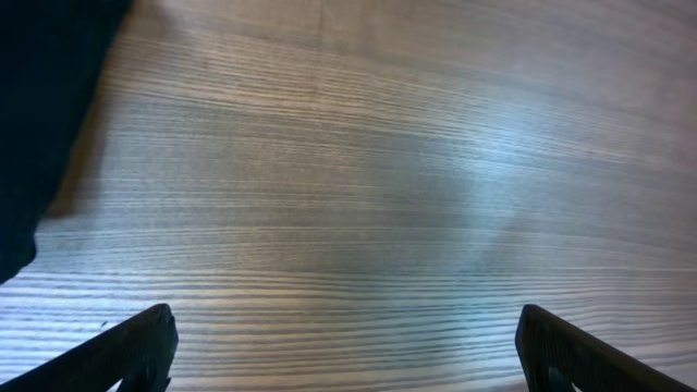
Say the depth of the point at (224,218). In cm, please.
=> About 25.8 centimeters from the camera.
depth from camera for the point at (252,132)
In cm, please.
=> The point at (252,132) sits about 25.3 centimeters away.
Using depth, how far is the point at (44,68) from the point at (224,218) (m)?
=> Estimated: 0.131 meters.
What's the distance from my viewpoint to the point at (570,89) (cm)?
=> Roughly 33.5 centimeters from the viewpoint.
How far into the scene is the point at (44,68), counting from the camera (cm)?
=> Approximately 17.8 centimeters.
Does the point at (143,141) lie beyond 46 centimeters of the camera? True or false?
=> False.
